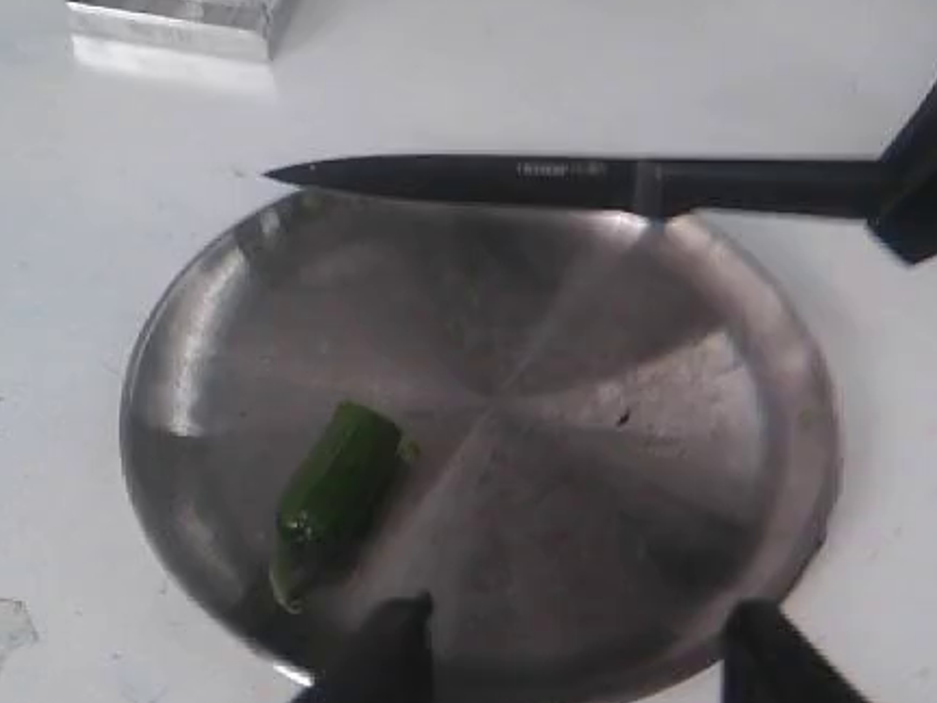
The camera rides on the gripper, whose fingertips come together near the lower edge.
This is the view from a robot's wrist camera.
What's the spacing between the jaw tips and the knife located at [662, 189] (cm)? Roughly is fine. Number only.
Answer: 19
